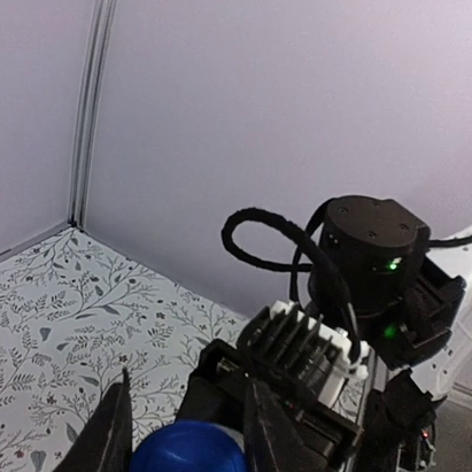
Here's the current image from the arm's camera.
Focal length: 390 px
- In a straight line, how far is the solid blue cap located at (191,454) from the fingertips? In metres, please.
- 0.018 m
